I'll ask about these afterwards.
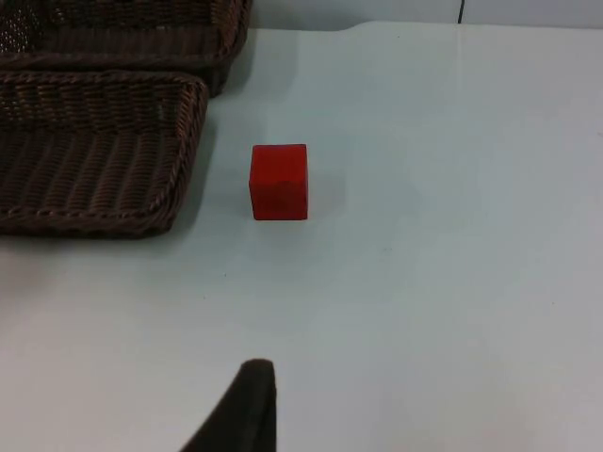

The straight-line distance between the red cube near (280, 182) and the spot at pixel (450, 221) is 6 inches.
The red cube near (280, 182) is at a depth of 19 inches.
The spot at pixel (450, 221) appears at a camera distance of 20 inches.
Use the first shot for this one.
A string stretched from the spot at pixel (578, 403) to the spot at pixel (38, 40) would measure 27 inches.
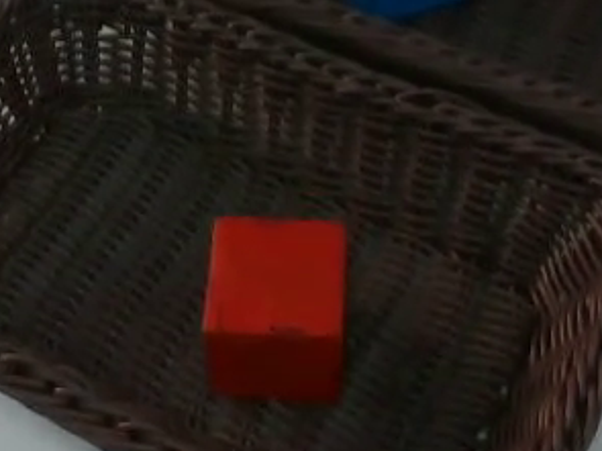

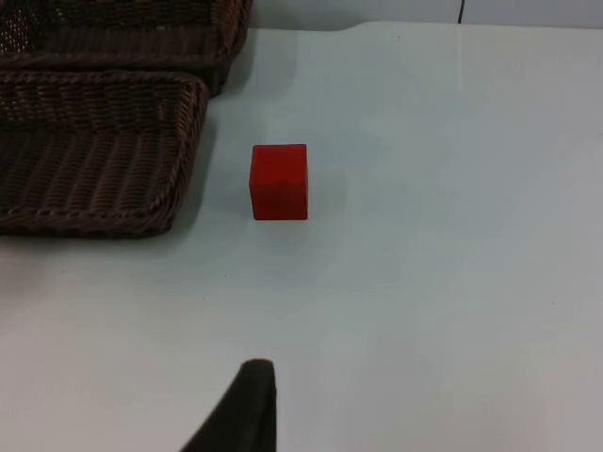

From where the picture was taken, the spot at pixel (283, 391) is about 16 inches away.
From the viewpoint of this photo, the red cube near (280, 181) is 19 inches away.
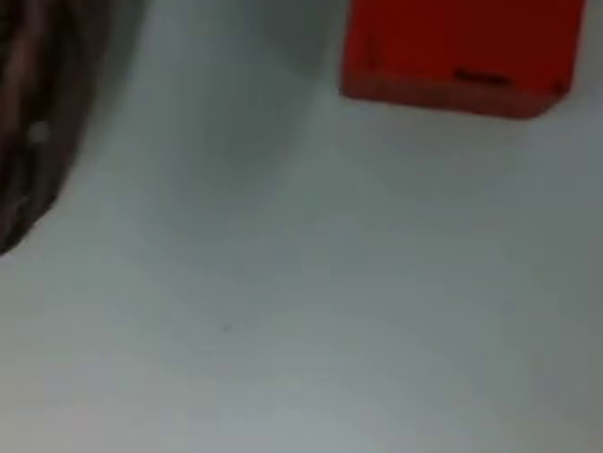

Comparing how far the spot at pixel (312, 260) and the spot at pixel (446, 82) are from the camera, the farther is the spot at pixel (312, 260).
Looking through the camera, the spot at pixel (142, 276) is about 11 inches away.
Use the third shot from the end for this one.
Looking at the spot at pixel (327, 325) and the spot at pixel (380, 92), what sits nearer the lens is the spot at pixel (327, 325).
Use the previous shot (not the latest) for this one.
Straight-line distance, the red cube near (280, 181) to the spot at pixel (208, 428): 16 inches.
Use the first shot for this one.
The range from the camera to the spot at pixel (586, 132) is 23 inches.
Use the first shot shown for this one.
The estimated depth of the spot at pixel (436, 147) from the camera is 23 inches.
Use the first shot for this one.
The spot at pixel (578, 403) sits 16 inches from the camera.
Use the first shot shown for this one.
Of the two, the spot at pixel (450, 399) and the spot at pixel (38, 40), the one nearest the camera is the spot at pixel (450, 399).
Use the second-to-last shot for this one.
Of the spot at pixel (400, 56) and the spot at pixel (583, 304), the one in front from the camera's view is the spot at pixel (583, 304).
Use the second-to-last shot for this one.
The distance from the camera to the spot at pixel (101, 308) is 18 inches.
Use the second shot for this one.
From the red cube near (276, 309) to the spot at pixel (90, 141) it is 6 inches.
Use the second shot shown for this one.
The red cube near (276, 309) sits 17 inches from the camera.
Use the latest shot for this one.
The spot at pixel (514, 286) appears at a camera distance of 11 inches.
